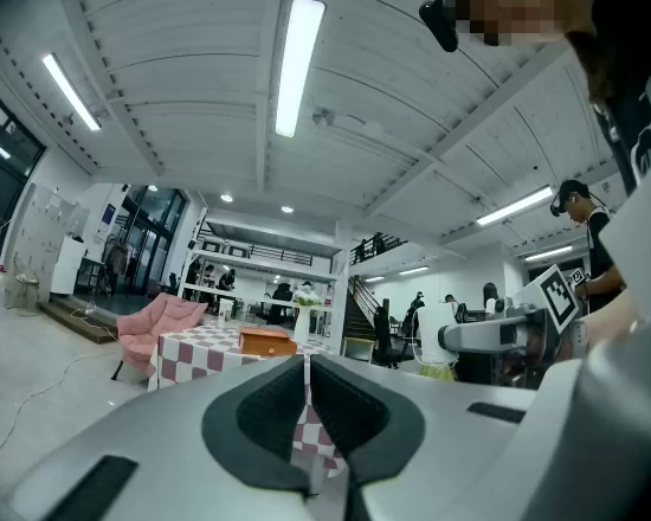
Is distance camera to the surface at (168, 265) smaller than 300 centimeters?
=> no
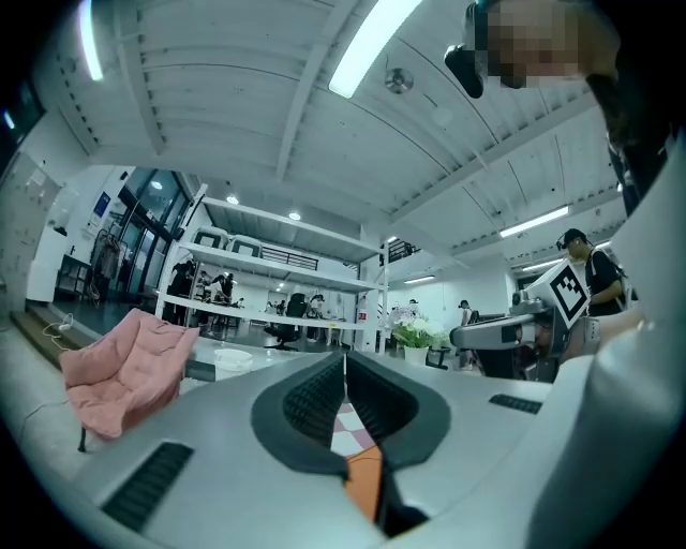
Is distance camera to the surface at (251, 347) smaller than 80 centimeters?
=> no
